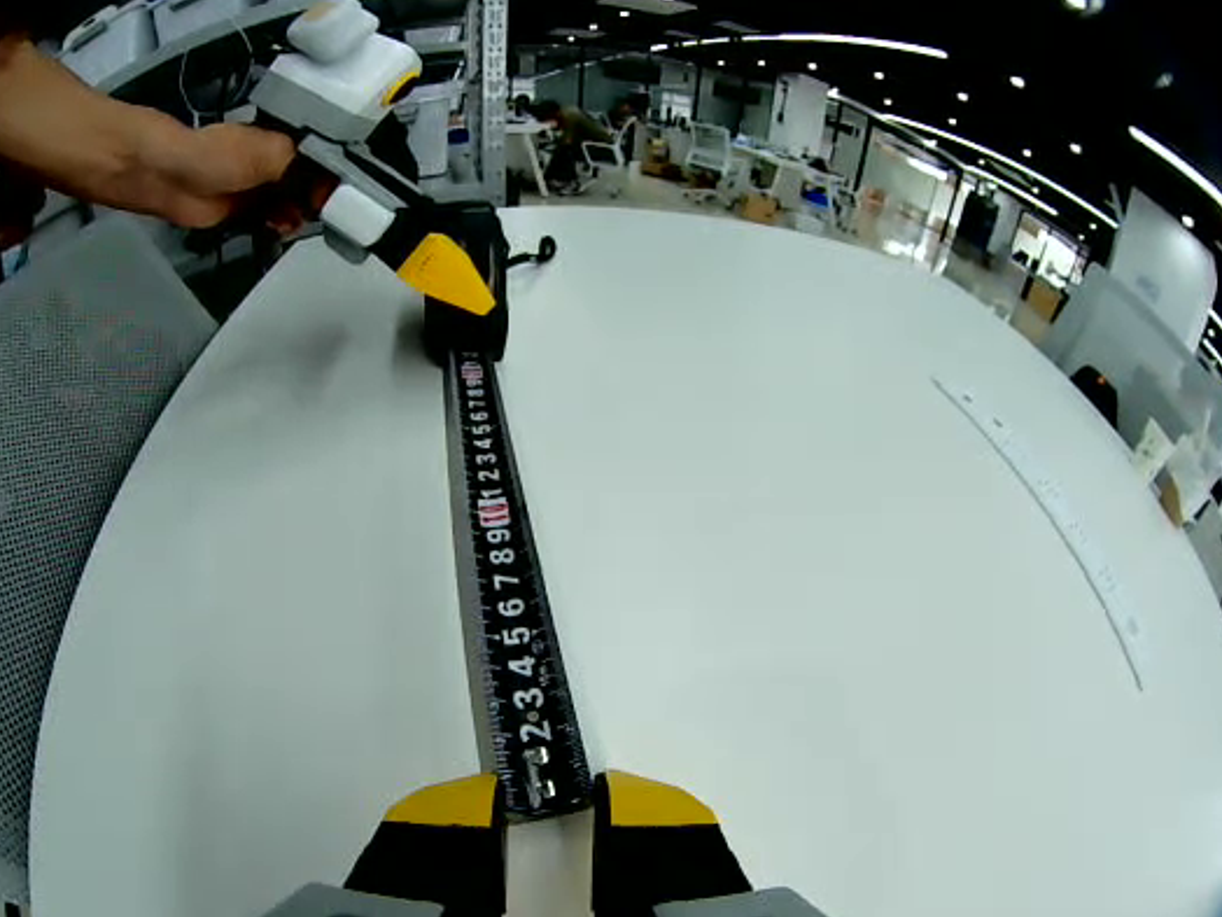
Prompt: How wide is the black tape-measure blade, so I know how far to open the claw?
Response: Roughly 1.0 inches

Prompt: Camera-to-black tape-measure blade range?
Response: Roughly 5.3 inches

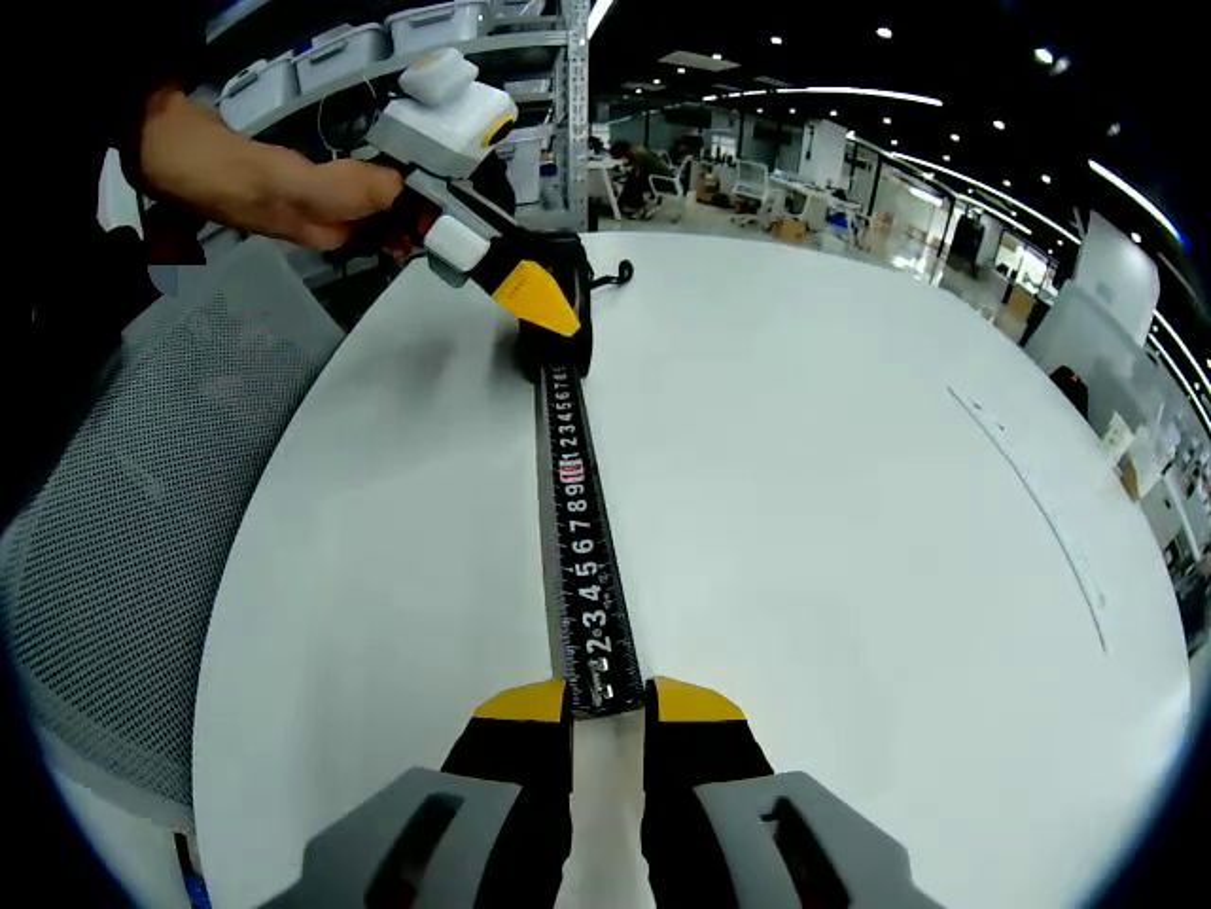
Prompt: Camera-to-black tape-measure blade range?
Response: Roughly 5.6 inches

